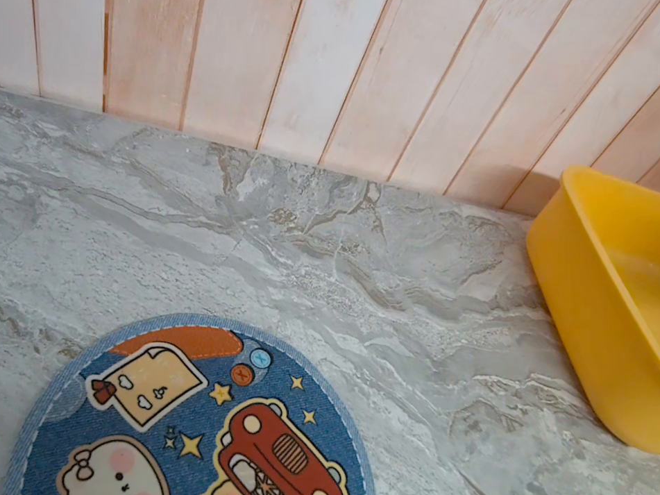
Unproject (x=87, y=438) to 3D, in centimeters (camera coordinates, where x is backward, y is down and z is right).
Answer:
(-20.6, 8.6, -11.8)

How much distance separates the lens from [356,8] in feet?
1.268

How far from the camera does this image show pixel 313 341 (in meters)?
0.301

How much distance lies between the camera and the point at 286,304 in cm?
31.3

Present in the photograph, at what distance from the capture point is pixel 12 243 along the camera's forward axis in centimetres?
25.9

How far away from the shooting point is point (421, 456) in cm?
27.6

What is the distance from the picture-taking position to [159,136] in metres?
0.376

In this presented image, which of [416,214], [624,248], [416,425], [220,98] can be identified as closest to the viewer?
[416,425]

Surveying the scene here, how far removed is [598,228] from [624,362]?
0.201m

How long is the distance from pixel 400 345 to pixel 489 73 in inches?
9.77

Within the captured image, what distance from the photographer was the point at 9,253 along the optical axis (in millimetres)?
255

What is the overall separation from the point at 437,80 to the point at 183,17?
0.217 metres

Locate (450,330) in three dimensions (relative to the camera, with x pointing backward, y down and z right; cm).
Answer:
(-35.9, 6.0, 8.9)

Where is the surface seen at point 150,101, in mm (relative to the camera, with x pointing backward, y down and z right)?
(-399, -114, -155)

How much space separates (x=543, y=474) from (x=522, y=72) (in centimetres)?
31.4

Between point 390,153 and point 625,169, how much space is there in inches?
10.31

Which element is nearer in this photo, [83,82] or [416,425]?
[416,425]

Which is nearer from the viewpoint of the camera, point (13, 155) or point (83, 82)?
point (13, 155)

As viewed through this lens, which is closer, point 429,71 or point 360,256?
point 360,256

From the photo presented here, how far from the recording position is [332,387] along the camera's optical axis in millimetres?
285

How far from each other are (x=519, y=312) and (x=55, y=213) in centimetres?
36.0

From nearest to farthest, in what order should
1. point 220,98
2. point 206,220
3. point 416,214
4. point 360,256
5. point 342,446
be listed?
point 342,446 → point 206,220 → point 360,256 → point 220,98 → point 416,214

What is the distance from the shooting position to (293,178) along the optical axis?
40.8cm
